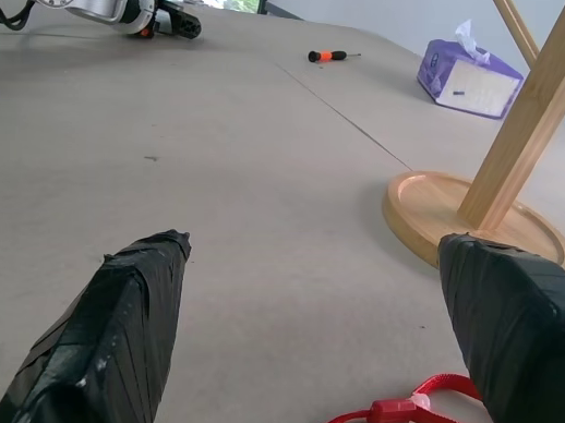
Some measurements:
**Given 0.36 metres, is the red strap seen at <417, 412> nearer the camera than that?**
yes

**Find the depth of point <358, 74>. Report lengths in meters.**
approx. 0.617 metres

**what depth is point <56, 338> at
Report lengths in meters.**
approx. 0.060 metres

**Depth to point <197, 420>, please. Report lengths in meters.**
approx. 0.150 metres

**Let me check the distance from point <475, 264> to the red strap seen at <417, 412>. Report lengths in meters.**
approx. 0.104 metres

